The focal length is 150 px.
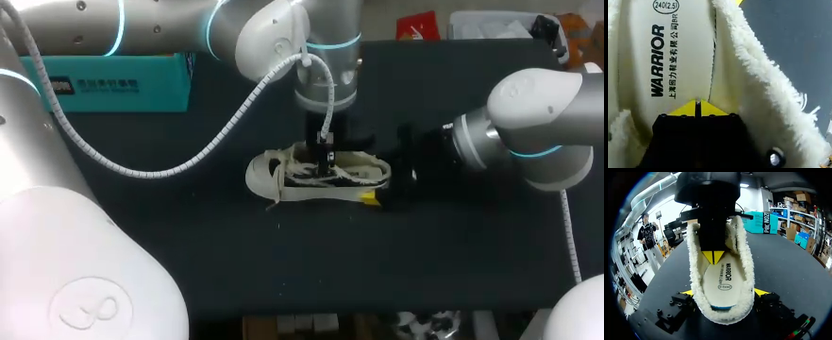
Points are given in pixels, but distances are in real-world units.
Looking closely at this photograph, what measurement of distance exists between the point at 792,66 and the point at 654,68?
0.137m

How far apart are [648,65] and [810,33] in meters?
0.175

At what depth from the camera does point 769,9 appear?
125mm

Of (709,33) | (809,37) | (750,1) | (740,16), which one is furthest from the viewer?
(809,37)

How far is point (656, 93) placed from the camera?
93 millimetres

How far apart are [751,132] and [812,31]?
0.150 meters

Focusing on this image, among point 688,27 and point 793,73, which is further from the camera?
point 793,73

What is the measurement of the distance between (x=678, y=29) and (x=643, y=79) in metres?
0.041

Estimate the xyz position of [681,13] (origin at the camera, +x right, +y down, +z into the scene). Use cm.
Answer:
(-2.3, -4.2, 7.9)

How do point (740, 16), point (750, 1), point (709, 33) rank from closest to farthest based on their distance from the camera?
point (740, 16)
point (709, 33)
point (750, 1)

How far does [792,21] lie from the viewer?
13.6 centimetres

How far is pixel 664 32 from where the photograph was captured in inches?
3.17

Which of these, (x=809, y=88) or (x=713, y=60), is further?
(x=809, y=88)

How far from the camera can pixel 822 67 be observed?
0.542 ft

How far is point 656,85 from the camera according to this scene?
91 millimetres

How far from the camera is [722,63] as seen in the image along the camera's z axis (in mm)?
90

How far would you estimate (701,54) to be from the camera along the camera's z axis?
0.090 m

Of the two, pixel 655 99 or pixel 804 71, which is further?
pixel 804 71

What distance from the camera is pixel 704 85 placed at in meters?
0.099

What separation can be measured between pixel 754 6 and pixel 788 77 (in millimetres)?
83

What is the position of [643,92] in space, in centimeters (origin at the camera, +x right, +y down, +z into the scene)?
(-5.3, 0.8, 9.2)

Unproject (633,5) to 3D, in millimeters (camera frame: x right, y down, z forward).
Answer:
(-53, -46, 68)

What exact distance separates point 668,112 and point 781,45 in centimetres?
12.1
